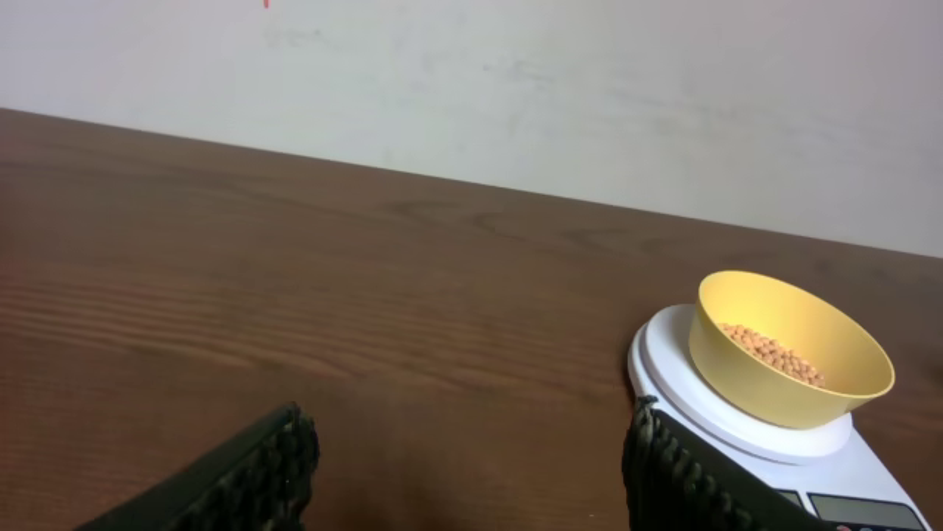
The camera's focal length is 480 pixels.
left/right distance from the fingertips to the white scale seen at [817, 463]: Right: 21 centimeters
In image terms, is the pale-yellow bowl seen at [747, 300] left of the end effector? No
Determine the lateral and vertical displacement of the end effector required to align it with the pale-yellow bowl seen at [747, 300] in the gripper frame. Right: 20 centimeters, down: 11 centimeters
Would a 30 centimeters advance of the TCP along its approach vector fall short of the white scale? No
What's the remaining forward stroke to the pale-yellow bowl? Approx. 24 centimeters
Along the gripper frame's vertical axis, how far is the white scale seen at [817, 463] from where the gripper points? Down: 17 centimeters
